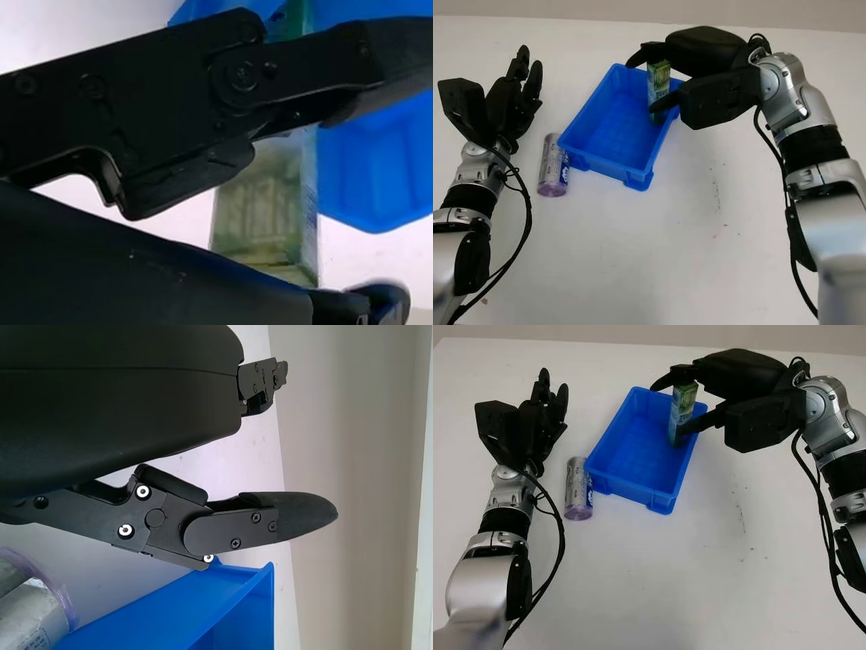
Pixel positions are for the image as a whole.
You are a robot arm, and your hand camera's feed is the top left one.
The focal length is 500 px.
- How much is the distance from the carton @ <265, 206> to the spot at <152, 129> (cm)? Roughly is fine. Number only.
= 10
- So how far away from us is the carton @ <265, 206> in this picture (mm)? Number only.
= 170
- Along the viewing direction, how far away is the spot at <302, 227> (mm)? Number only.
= 160
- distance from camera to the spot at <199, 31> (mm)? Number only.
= 88
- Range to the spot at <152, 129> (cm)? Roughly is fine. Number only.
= 8
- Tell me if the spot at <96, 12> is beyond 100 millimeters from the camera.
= Yes.
